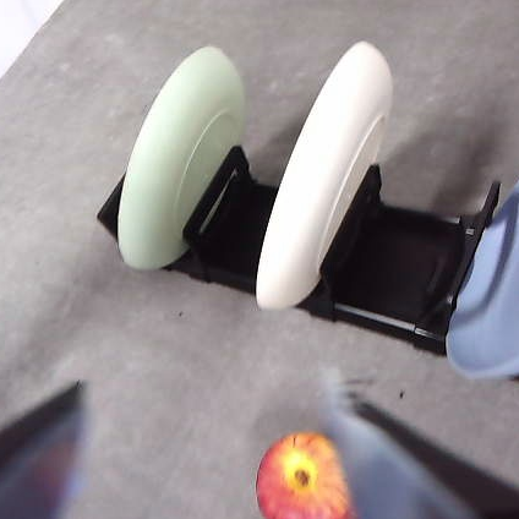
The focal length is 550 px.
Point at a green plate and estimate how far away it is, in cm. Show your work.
Position in the image: (176, 157)
Edges: (126, 264), (228, 57)
Size in pixels = sqrt((228 - 126)^2 + (264 - 57)^2) = 231 px
Actual size ≈ 18.7 cm
Distance = focal length * actual size / size in pixels = 550 * 18.7 / 231 = 44.5 cm
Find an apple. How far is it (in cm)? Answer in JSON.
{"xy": [304, 487], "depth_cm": 35.6}
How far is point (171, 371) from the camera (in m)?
0.508
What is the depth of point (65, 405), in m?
0.113
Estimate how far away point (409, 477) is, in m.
0.090
